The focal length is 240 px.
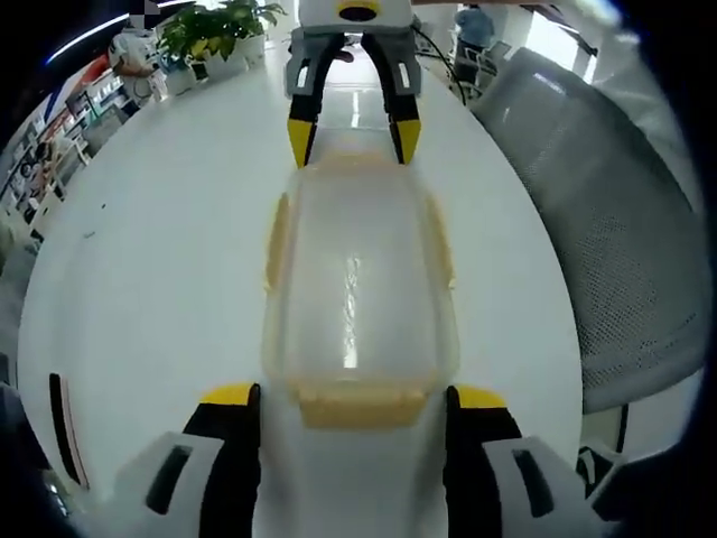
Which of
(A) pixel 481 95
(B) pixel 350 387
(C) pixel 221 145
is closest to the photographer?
(B) pixel 350 387

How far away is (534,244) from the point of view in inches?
6.49

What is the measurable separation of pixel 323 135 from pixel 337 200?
0.356 ft

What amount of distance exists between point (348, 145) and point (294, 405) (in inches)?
9.04

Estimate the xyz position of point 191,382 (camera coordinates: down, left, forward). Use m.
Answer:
(0.069, 0.107, 0.116)

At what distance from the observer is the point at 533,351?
12.5 cm

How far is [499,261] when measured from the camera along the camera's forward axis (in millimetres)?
156

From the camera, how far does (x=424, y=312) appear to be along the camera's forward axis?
13.9 centimetres

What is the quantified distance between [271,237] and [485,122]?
0.364 m

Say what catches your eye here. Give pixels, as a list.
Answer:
- clear plastic container (353, 291)
- white table (146, 258)
- grey mesh chair (605, 247)

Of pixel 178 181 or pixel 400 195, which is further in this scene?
pixel 178 181

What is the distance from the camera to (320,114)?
0.824 ft

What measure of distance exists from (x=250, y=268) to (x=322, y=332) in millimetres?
68

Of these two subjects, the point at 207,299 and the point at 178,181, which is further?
the point at 178,181

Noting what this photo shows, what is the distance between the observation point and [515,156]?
0.245 metres

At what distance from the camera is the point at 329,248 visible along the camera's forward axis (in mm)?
158

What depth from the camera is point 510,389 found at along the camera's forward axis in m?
0.115

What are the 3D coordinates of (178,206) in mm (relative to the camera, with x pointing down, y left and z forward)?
(-71, 179, 184)
